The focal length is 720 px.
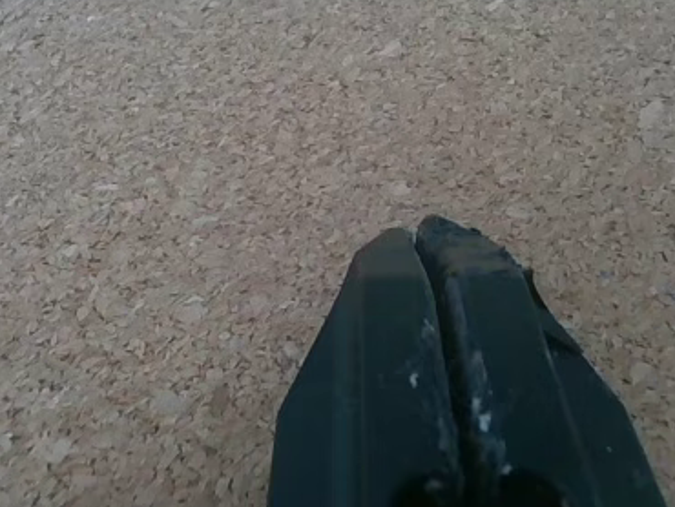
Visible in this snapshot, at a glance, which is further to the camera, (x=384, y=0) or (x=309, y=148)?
(x=384, y=0)

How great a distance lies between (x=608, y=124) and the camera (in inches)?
4.70

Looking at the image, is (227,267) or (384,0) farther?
(384,0)

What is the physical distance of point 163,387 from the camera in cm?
9.9

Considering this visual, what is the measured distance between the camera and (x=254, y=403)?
0.317ft

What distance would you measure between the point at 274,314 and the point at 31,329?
0.116 ft

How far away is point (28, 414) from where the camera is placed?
0.324 feet

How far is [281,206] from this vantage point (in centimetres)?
11.5

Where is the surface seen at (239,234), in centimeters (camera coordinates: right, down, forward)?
(-1.5, -0.3, 11.3)

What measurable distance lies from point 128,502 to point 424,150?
0.225ft

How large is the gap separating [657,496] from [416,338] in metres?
0.026

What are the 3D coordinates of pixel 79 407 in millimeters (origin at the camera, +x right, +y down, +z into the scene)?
(-34, 21, 99)

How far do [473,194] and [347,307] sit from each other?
0.135ft

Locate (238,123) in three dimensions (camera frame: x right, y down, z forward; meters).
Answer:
(-0.018, -0.023, 0.127)

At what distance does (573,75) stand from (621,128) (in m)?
0.015

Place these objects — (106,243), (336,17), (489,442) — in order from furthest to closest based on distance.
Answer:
(336,17) > (106,243) > (489,442)

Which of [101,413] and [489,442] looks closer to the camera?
[489,442]

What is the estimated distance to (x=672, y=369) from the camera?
94mm

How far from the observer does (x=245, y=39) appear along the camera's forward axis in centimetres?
14.1

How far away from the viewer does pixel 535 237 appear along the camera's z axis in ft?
0.353

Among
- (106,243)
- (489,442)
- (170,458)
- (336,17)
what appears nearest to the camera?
(489,442)

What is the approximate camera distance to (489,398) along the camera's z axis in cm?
6.5

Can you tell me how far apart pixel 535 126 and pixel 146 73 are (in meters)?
0.074
